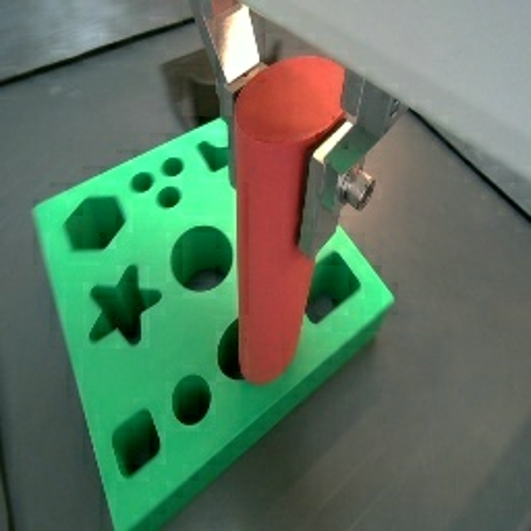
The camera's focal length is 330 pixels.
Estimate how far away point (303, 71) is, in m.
0.132
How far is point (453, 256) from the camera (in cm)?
34.9
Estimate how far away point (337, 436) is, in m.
0.263
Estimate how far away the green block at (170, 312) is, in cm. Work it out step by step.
Physical size ≈ 24.6 cm
Edges: (65, 193), (271, 426)
Size in pixels = √((271 − 65)² + (426 − 193)²) = 311 px
Depth = focal length × physical size / size in pixels = 330 × 24.6 / 311 = 26.1 cm
